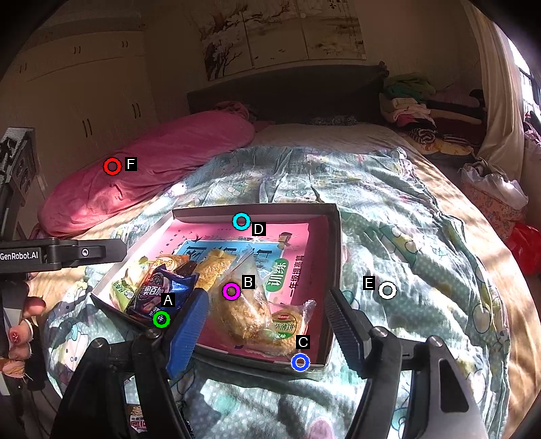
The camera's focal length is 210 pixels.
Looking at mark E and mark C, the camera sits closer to mark C.
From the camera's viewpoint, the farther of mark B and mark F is mark F.
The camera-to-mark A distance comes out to 5.8 inches.
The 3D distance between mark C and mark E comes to 4.4 inches.
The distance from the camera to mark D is 13.6 inches.
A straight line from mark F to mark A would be 28.4 inches long.
